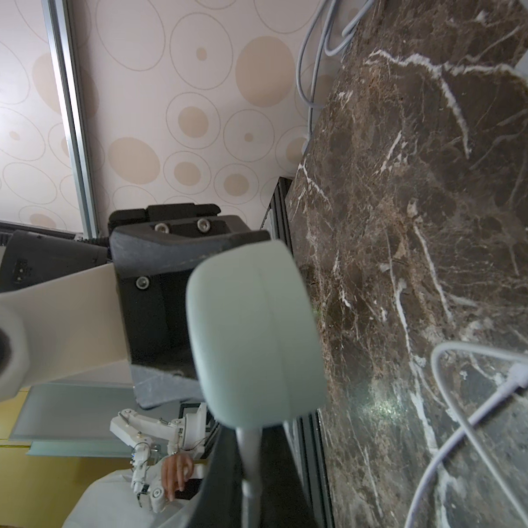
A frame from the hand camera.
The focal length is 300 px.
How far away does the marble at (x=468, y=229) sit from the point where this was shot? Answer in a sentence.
The camera's distance to the marble at (x=468, y=229) comes out to 20.4 cm.
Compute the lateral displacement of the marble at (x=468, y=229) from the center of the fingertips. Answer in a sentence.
The sideways correction needed to align the end effector with the marble at (x=468, y=229) is 14.8 cm to the right.
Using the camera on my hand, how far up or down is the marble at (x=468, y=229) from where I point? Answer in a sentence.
In end-effector coordinates, the vertical delta from the gripper's pointing axis to the marble at (x=468, y=229) is 1.5 cm up.
